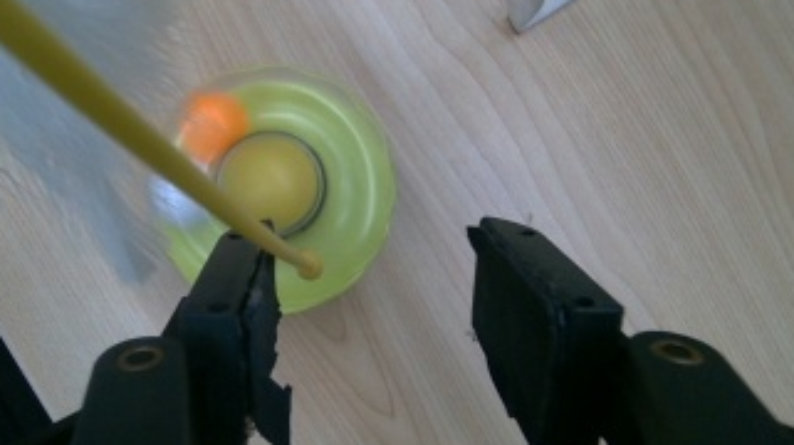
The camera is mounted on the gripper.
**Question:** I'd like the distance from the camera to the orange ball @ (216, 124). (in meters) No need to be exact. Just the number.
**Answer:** 0.18

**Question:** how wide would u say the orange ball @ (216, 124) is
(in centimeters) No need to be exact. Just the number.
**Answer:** 2

